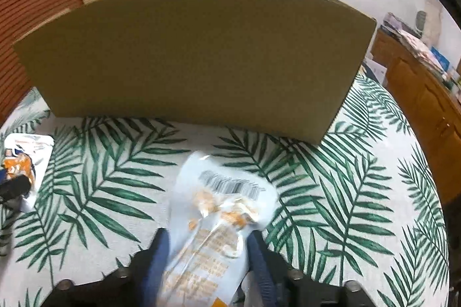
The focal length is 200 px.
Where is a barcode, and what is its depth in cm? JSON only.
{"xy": [219, 184], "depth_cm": 13.1}
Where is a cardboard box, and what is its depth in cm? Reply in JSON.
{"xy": [260, 54], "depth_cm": 10.4}
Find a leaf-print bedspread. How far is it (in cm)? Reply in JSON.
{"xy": [359, 212], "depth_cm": 13.1}
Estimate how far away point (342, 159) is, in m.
0.157
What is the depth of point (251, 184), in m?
0.132
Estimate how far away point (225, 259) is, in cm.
10.3
